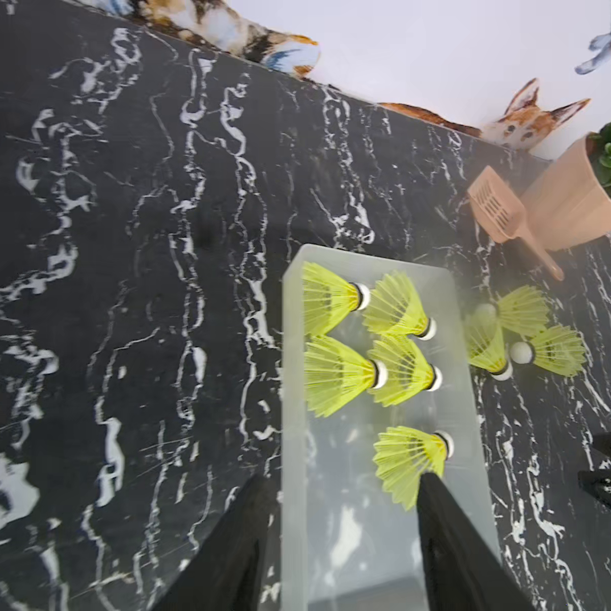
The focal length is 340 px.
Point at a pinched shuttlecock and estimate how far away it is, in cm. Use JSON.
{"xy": [413, 452], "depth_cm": 30.1}
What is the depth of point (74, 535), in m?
0.217
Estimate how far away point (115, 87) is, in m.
0.326
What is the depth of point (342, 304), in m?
0.303
